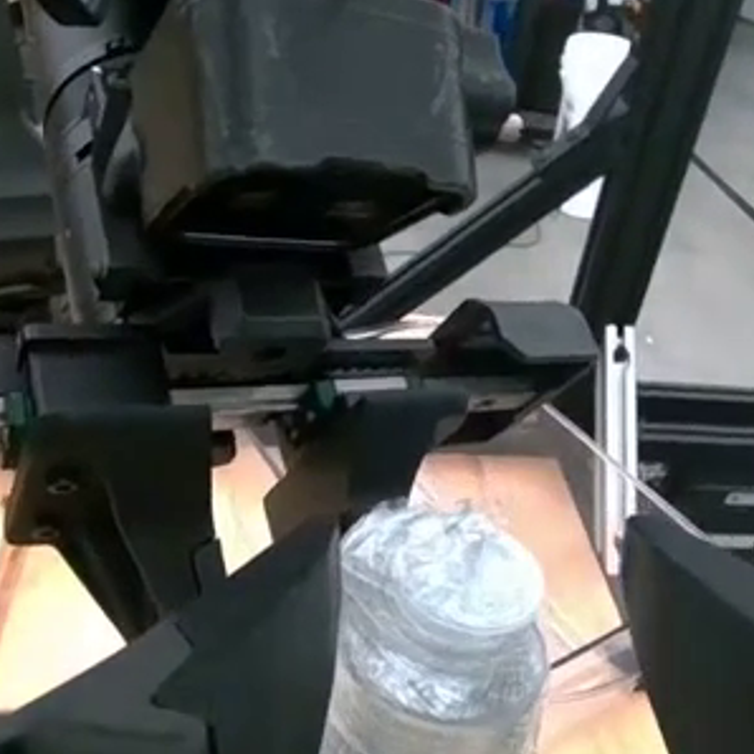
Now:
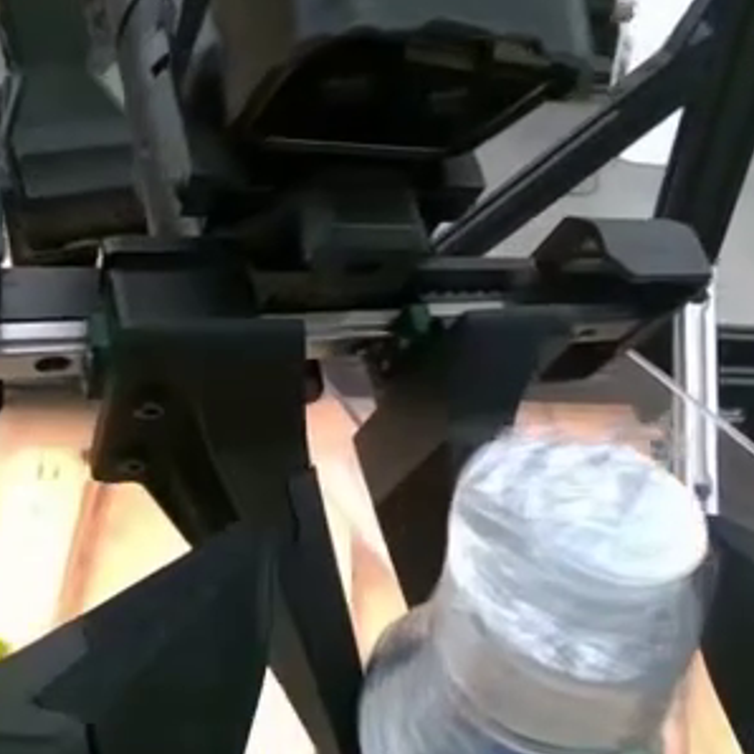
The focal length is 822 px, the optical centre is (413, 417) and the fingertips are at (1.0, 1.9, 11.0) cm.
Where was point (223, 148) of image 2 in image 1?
[141, 241]
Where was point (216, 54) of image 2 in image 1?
[134, 161]
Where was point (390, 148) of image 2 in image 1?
[300, 242]
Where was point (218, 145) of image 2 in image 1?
[136, 238]
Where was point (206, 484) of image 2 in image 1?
[115, 551]
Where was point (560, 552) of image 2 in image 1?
[420, 607]
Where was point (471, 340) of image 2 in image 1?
[371, 417]
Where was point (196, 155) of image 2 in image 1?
[113, 249]
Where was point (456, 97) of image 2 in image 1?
[357, 206]
